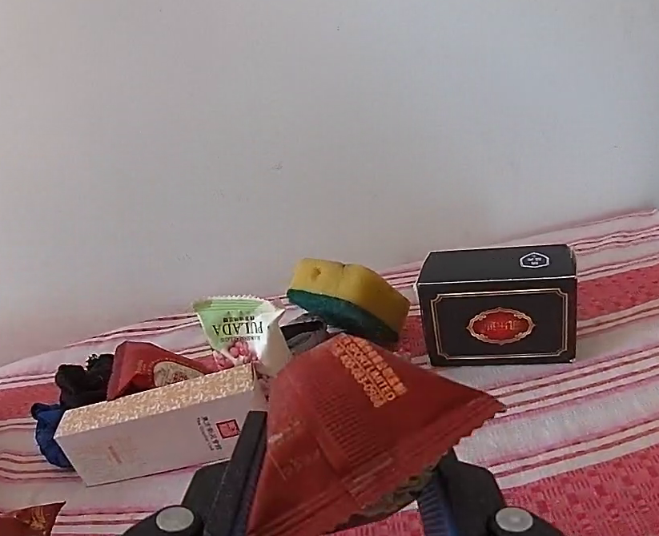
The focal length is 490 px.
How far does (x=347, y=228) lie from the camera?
429 millimetres

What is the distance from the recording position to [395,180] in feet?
1.371

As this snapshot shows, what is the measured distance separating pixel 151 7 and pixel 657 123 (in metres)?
0.498

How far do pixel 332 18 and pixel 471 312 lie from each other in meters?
0.261

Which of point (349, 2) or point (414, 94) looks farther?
point (414, 94)

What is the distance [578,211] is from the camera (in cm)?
44.6

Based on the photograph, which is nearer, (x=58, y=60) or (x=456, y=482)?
(x=456, y=482)

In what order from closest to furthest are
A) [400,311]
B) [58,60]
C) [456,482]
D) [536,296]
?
[456,482], [536,296], [400,311], [58,60]

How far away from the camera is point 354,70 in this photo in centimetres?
38.1

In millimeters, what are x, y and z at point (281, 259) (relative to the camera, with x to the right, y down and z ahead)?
(-42, -7, 432)

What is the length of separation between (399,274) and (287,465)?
34.6cm

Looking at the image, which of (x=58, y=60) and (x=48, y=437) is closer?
(x=48, y=437)

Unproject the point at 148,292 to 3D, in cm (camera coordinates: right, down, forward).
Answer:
(-16.5, 2.1, 42.8)

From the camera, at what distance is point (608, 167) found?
432 millimetres

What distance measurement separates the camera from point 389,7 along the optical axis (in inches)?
14.39

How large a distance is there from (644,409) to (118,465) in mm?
285

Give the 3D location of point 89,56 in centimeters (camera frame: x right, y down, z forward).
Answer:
(-20.0, -17.8, 34.8)

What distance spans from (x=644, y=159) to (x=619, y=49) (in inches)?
4.67

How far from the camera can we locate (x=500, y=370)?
269 millimetres

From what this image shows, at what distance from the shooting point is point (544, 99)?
0.404 meters

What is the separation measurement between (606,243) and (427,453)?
1.258 ft

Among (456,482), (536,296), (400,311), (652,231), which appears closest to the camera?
(456,482)

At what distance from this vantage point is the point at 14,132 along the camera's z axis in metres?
0.360
